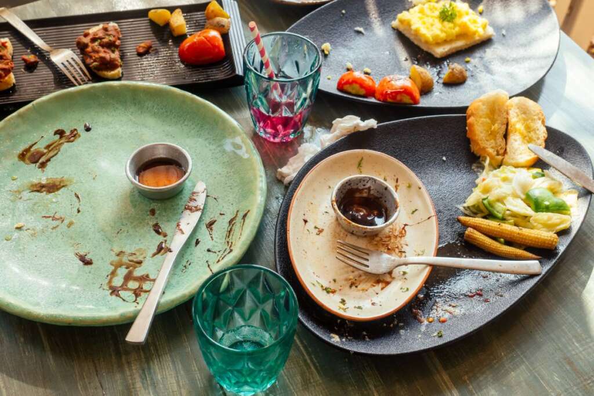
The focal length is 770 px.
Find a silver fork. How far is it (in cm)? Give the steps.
Location: (391, 262)
Endpoints: (336, 256), (541, 269)
Apparent span = √((541 − 336)² + (269 − 256)²) = 205 px
Real span ≈ 17.7 cm
Distance from the camera = focal length × real span / apparent span = 770 × 17.7 / 205 = 66.5 cm
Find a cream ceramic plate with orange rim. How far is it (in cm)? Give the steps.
Location: (327, 230)
Endpoints: (358, 149), (361, 320)
Apparent span = √((361 − 358)² + (320 − 149)²) = 171 px
Real span ≈ 15.3 cm
Distance from the camera = focal length × real span / apparent span = 770 × 15.3 / 171 = 68.9 cm
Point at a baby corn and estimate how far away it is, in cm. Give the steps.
Location: (511, 232)
Endpoints: (458, 220), (557, 243)
Apparent span = √((557 − 458)² + (243 − 220)²) = 102 px
Real span ≈ 9.1 cm
Distance from the camera = focal length × real span / apparent span = 770 × 9.1 / 102 = 68.7 cm
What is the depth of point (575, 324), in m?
0.673
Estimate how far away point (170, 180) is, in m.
0.724
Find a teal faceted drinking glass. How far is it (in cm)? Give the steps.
Location: (286, 85)
Endpoints: (275, 141), (288, 33)
Apparent span = √((288 − 275)² + (141 − 33)²) = 109 px
Real span ≈ 11.1 cm
Distance from the camera = focal length × real span / apparent span = 770 × 11.1 / 109 = 78.4 cm
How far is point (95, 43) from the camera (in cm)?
83.8
